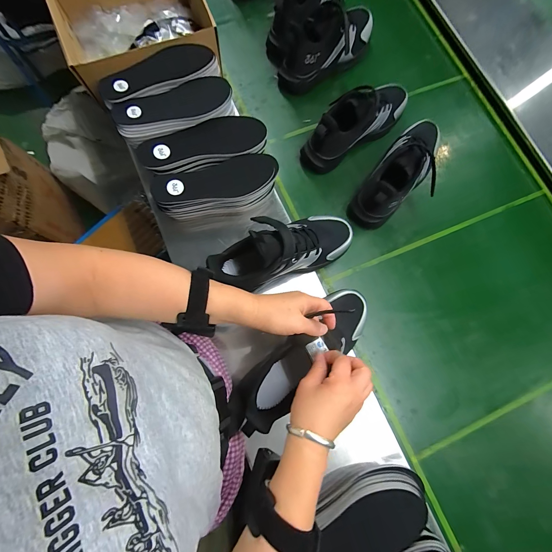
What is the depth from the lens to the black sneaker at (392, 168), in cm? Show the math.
Edge pixels: (437, 126), (359, 226)
Actual size across the line of sight ≈ 24.7 cm
Apparent size = √((437 − 359)² + (226 − 126)²) = 127 px
Focal length ≈ 260 px
Distance = focal length × actual size / apparent size = 260 × 24.7 / 127 = 50.6 cm
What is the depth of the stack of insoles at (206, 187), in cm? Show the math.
Edge pixels: (154, 201), (278, 170)
Actual size across the line of sight ≈ 23.7 cm
Apparent size = √((278 − 154)² + (201 − 170)²) = 128 px
Distance = focal length × actual size / apparent size = 260 × 23.7 / 128 = 48.1 cm
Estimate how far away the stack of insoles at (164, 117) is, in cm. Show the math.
Edge pixels: (116, 128), (232, 89)
Actual size across the line of sight ≈ 21.7 cm
Apparent size = √((232 − 116)² + (128 − 89)²) = 122 px
Distance = focal length × actual size / apparent size = 260 × 21.7 / 122 = 46.2 cm
